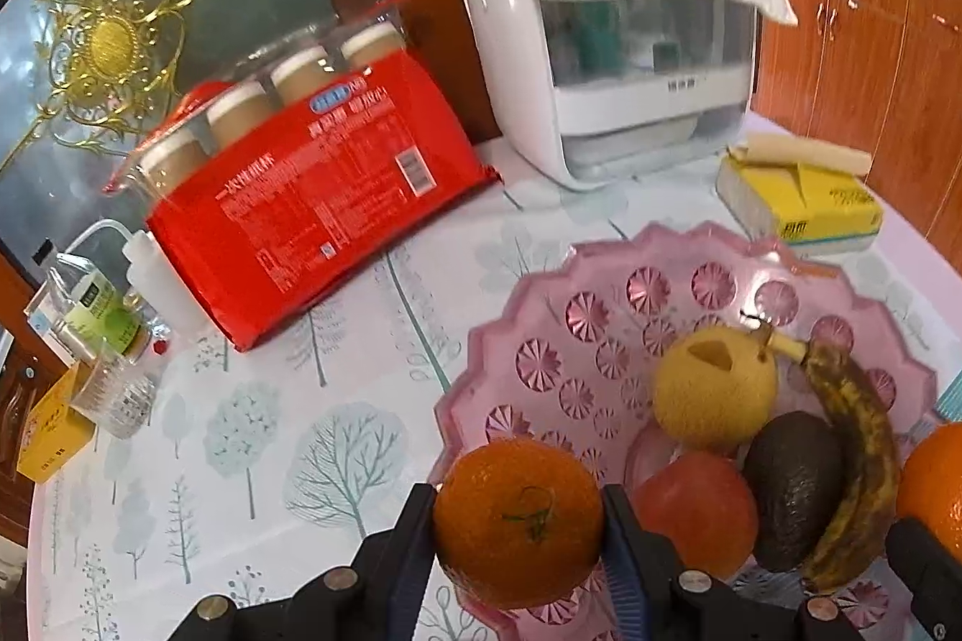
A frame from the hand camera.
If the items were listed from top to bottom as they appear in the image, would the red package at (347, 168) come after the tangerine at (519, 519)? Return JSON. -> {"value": "no"}
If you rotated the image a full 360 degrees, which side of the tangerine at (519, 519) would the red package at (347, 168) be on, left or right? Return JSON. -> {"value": "left"}
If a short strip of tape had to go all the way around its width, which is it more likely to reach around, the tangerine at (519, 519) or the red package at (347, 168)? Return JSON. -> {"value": "the tangerine"}
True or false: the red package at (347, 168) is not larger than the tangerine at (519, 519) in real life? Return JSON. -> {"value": "false"}
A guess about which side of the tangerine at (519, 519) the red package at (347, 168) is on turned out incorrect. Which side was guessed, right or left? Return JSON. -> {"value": "right"}
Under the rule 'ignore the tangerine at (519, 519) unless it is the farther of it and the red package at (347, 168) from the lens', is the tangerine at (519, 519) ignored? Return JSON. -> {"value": "yes"}
